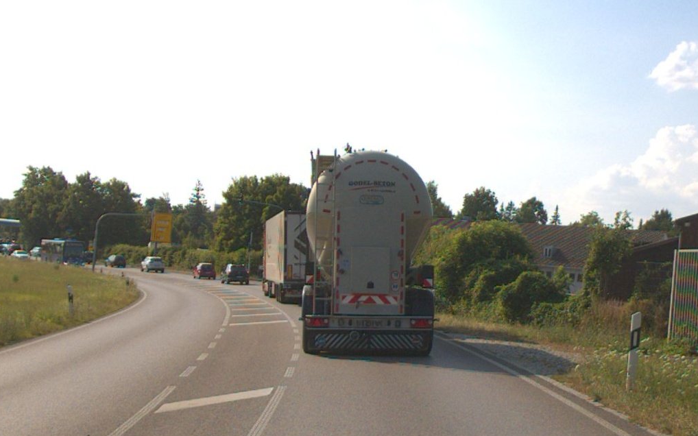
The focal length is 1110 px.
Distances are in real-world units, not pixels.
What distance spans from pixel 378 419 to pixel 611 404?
330 centimetres

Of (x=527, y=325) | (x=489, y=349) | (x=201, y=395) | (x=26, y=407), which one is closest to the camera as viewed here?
(x=26, y=407)

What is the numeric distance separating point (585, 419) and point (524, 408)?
1.12m

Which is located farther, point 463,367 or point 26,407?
point 463,367

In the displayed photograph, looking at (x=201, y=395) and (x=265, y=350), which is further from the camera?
(x=265, y=350)

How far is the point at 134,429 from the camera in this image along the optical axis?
1101 cm

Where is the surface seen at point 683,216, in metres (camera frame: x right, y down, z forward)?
(18.58, -0.13, 60.32)

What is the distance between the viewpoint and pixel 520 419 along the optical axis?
1194cm

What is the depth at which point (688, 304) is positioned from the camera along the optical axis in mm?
27070

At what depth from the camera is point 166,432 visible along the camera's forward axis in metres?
10.8

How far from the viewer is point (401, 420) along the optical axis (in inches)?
458

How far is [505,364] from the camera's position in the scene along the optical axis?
763 inches

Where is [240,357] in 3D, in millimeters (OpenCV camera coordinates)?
(-1942, 2377, 19962)

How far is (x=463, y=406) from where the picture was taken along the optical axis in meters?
13.1

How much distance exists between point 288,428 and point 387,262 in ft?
32.3

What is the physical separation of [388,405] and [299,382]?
2.76m

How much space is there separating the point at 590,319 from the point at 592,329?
12.2 feet

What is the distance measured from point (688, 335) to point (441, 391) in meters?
14.1

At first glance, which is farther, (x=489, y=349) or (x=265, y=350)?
(x=489, y=349)

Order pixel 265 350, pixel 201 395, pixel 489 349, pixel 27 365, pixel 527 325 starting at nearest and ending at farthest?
pixel 201 395, pixel 27 365, pixel 265 350, pixel 489 349, pixel 527 325

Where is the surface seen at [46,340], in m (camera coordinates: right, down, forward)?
(-6.74, 2.62, 25.37)

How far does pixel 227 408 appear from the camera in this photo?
12595 mm

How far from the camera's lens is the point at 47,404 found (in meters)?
13.1
